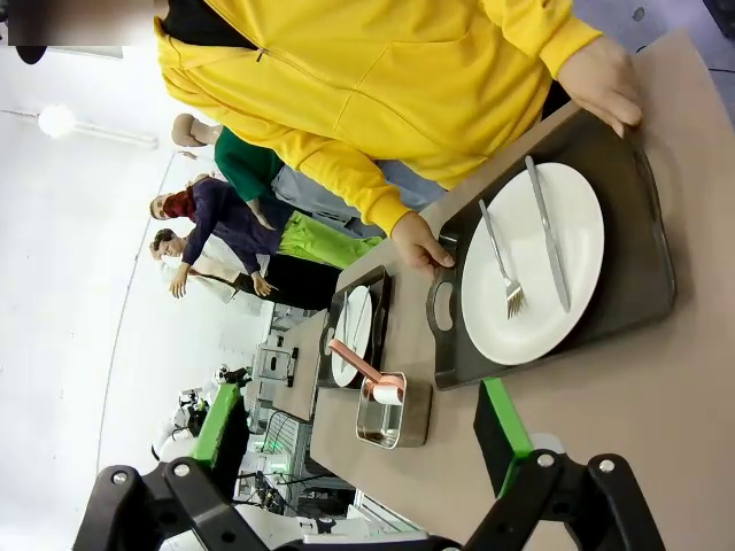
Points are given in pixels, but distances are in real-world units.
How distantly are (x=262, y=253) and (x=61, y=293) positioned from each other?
340.5 centimetres

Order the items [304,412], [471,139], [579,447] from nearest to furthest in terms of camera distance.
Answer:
[579,447]
[471,139]
[304,412]

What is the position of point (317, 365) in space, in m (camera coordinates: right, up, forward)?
(-0.262, -0.422, 2.096)

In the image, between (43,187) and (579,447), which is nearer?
(579,447)

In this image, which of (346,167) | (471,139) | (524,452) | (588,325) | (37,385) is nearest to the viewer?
(524,452)

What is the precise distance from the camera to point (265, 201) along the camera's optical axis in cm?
201.6

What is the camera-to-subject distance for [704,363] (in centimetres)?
25.9

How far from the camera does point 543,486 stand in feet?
0.275

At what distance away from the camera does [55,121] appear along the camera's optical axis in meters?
3.425

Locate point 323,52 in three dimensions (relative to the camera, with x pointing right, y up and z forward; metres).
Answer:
(-0.058, 0.298, 0.479)

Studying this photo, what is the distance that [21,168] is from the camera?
3.696m

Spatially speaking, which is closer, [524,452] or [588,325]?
[524,452]

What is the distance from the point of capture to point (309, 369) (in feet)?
7.339

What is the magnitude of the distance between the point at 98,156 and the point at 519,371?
5.288m

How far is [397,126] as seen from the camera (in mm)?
589

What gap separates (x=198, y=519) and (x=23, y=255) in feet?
17.945

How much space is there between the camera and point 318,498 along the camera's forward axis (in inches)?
83.36

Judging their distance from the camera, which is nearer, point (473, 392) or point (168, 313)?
point (473, 392)

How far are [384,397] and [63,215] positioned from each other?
4.998 m

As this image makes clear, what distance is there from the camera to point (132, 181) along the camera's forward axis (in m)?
4.321

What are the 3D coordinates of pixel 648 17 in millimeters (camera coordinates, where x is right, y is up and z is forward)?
(1127, 1071, 1147)

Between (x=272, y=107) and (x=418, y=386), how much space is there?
48.0 cm

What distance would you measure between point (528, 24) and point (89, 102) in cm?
507.8
